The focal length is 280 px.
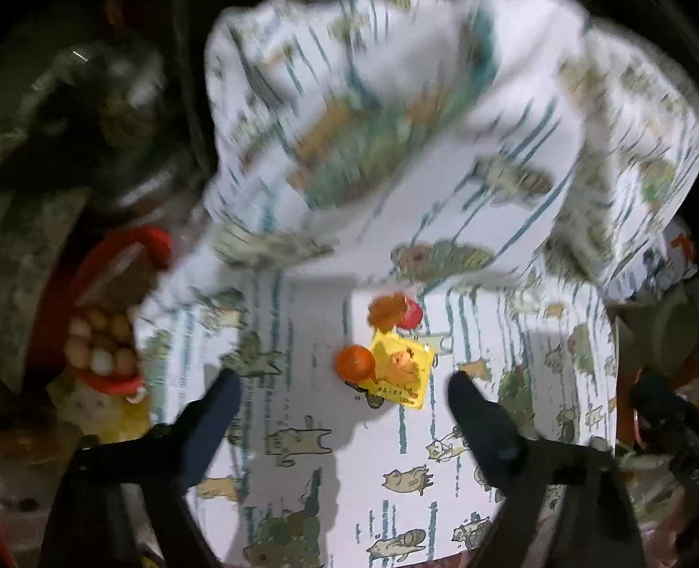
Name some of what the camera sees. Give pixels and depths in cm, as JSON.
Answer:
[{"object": "red cap", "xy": [411, 313], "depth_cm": 25.2}, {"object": "orange cap", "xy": [355, 362], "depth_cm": 21.9}, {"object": "brownish-orange scrap", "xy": [385, 310], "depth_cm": 24.8}, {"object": "yellow square wrapper", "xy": [401, 371], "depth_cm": 23.0}]

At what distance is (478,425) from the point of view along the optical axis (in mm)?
79

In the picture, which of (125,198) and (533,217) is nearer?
(533,217)

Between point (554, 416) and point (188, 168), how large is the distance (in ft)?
1.944

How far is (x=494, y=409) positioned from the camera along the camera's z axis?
0.079 metres

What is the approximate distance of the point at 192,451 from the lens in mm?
61

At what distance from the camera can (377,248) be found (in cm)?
18.5

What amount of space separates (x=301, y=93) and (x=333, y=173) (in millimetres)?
164

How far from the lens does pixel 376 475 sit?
0.631 ft

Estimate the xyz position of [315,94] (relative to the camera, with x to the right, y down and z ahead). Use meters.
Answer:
(-0.013, -0.077, 0.095)

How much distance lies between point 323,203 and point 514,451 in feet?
0.356

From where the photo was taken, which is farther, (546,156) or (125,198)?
(125,198)

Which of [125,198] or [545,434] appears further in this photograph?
[125,198]

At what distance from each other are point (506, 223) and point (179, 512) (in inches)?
7.71

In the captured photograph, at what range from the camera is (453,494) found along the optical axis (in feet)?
0.626

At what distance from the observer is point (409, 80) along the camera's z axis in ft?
0.248

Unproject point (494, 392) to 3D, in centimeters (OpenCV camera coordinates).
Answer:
(14.6, 10.7, 24.2)

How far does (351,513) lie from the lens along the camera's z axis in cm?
17.3
